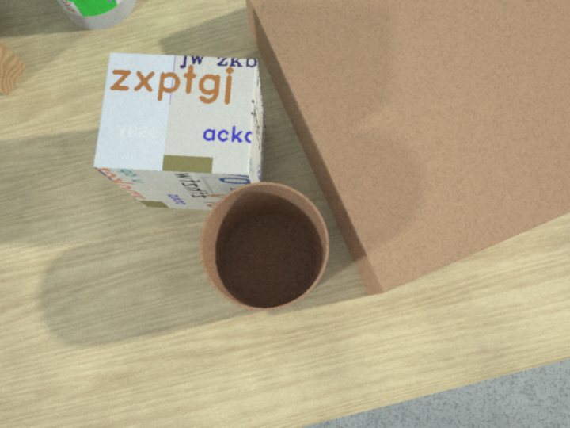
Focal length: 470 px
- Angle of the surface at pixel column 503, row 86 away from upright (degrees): 90
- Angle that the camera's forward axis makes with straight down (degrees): 12
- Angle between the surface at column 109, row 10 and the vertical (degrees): 1
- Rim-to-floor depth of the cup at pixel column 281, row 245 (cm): 6.8
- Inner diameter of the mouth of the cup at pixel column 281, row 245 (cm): 5.9
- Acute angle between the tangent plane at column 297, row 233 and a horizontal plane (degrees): 0
